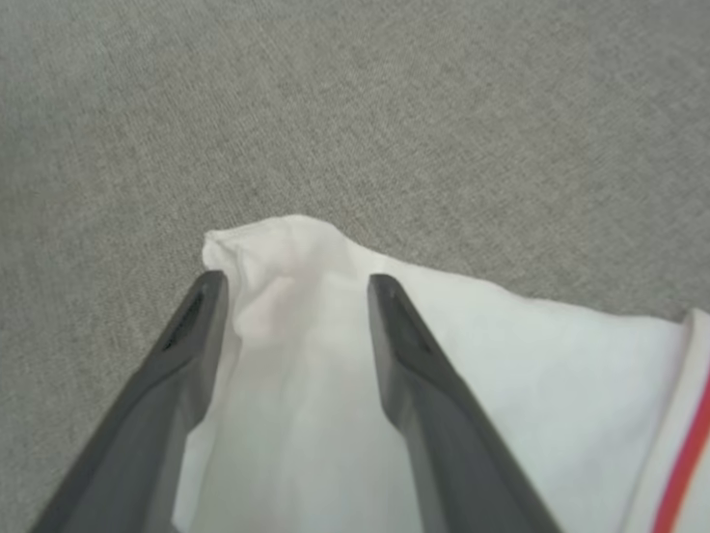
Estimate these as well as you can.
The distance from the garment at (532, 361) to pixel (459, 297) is 2.2 cm.
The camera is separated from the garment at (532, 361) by 12.0 cm.
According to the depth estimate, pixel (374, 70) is 16.0 cm from the camera.
